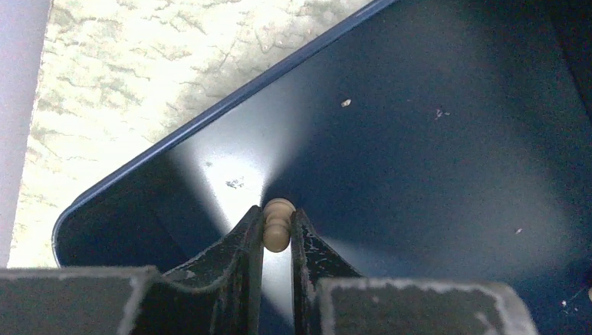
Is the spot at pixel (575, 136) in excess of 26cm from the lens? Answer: no
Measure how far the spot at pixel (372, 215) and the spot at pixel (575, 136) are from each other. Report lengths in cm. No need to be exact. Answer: roughly 8cm
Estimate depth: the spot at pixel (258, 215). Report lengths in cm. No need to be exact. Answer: roughly 13cm
